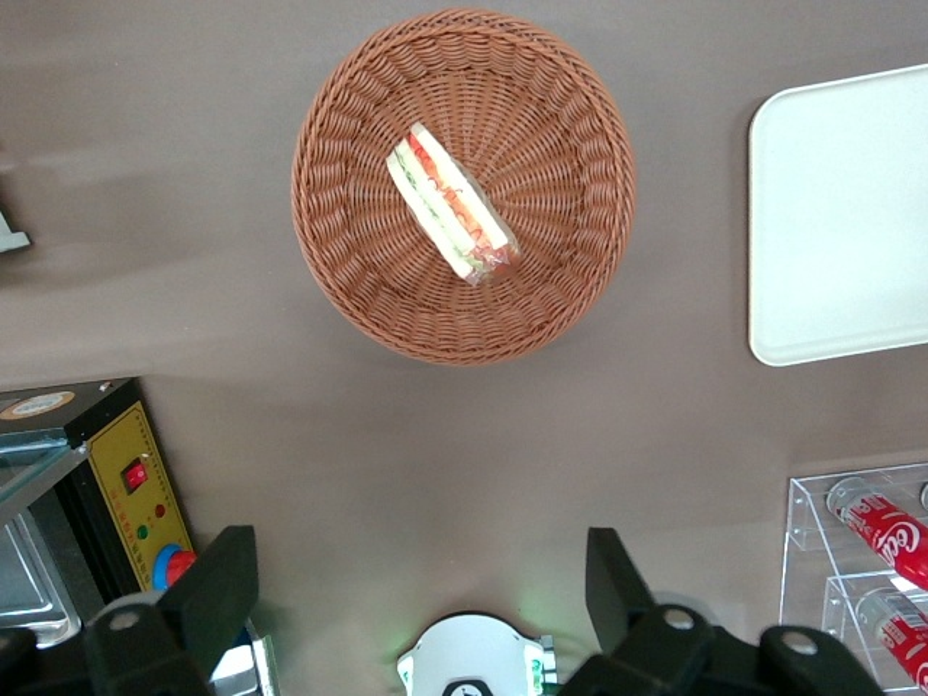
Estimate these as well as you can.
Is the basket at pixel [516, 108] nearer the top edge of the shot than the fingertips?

yes

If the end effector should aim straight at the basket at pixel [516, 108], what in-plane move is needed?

2.2 in to the right, then 8.3 in up

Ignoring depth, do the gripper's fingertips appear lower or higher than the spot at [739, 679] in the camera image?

higher

